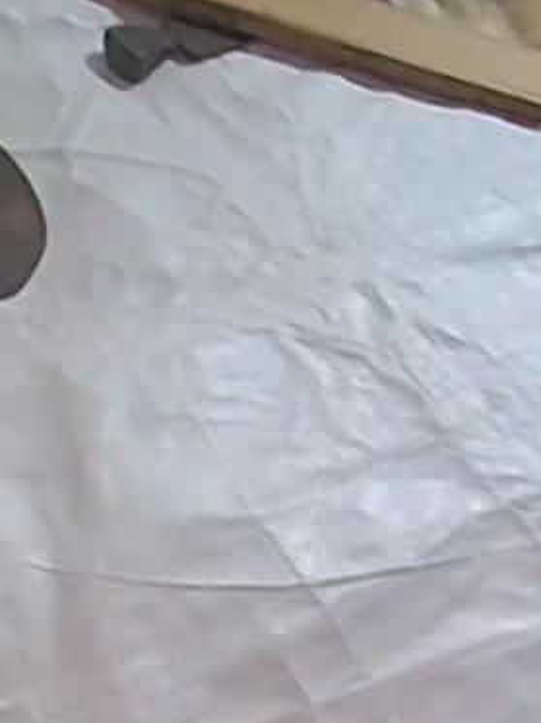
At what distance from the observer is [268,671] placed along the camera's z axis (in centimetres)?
38.5

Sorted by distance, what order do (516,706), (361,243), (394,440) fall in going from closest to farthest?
(516,706)
(394,440)
(361,243)

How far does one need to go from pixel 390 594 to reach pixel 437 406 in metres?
0.088

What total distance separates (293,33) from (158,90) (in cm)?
7.6

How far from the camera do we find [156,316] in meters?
0.476

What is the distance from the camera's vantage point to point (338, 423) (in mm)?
455

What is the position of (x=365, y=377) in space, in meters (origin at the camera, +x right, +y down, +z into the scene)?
(0.038, 0.007, 0.469)

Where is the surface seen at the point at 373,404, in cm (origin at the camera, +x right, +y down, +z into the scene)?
(4.0, 1.7, 46.1)

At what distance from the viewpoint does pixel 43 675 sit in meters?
0.368

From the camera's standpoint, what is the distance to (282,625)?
395 mm

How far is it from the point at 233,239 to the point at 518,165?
0.150 metres

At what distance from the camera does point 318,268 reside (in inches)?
19.96

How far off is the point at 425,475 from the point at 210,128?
0.215 m

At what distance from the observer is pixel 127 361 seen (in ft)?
1.493

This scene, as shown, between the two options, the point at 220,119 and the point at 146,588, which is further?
the point at 220,119

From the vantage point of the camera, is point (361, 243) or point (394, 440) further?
point (361, 243)

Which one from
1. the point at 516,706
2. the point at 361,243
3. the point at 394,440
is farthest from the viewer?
the point at 361,243

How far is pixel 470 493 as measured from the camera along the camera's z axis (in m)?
0.440

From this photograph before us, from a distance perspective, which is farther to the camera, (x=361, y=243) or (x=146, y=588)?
(x=361, y=243)

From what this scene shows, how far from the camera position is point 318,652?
392 millimetres

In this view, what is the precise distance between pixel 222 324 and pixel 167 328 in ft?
0.073

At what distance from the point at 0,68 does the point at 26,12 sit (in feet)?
0.121

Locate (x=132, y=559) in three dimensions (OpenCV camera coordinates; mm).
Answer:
(-48, 69, 395)
